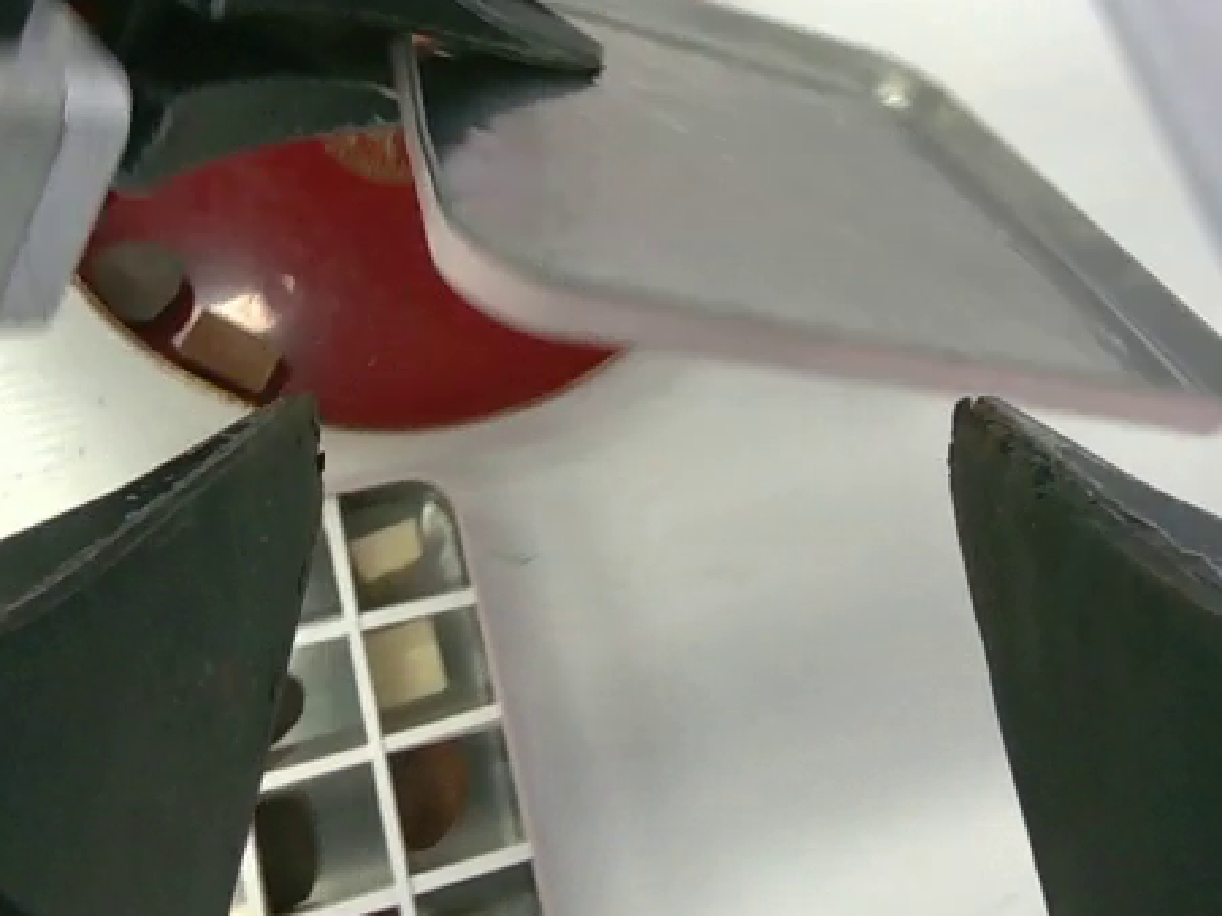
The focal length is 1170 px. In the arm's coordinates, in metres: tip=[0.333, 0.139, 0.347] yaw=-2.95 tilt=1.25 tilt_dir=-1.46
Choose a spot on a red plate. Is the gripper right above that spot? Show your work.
Red plate: pixel (256, 269)
Going straight down, the gripper lands at: (446, 611)
Gap right in the picture: about -0.083 m
Gap up in the picture: about 0.138 m
Picture right, in the arm's axes = (cos(yaw), sin(yaw)) = (cos(-2.95), sin(-2.95)) = (-0.982, -0.190)
Picture up, in the arm's axes = (-sin(yaw), cos(yaw)) = (0.190, -0.982)
Move = gap right * picture right + gap up * picture up = -0.083 * (-0.982, -0.190) + 0.138 * (0.190, -0.982) = (0.108, -0.120) m
Target = tip + move = (0.333, 0.139) + (0.108, -0.120) = (0.441, 0.019) m
Length of the move = sqrt(0.108^2 + (-0.120)^2) = 0.161 m
Lined up (within 0.02 m)? 0.161 >= 0.02, so no
